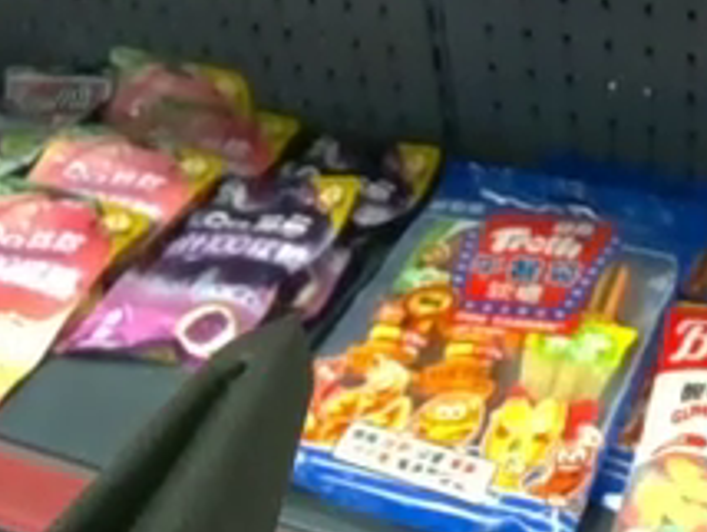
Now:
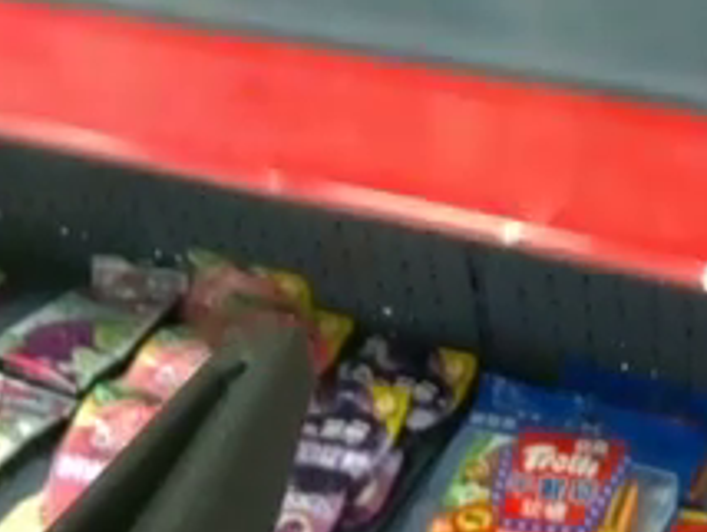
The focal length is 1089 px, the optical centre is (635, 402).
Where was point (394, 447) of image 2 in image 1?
[339, 242]
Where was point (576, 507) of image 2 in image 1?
[554, 288]
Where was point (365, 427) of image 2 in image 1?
[306, 221]
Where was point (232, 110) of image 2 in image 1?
out of view
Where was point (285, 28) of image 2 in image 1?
out of view
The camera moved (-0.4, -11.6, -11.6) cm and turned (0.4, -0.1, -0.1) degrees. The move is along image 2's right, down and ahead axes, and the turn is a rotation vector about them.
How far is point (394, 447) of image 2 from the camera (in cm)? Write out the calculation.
Match in image 1: (339, 242)
Lens distortion: small
Corrected for the turn = (339, 242) rotated by (-0.4, 0.1, 0.1) degrees = (342, 249)
Parallax in y = 249 - 447 = -198 px
Pixels from centre = 249 - 402 = -153 px
Depth = (focal length * move down - pixels from centre * move ahead) / parallax = (1089 * (-11.6) - (-153) * (-11.6)) / (-198) = (-12632.4 - 1774.8) / (-198) = -14407.2 / (-198) = 72.8 cm
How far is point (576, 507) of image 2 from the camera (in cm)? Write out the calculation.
Match in image 1: (554, 288)
Lens distortion: small
Corrected for the turn = (554, 288) rotated by (-0.4, 0.1, 0.1) degrees = (556, 296)
Parallax in y = 296 - 507 = -211 px
Pixels from centre = 296 - 402 = -106 px
Depth = (focal length * move down - pixels from centre * move ahead) / parallax = (1089 * (-11.6) - (-106) * (-11.6)) / (-211) = (-12632.4 - 1229.6) / (-211) = -13862 / (-211) = 65.7 cm
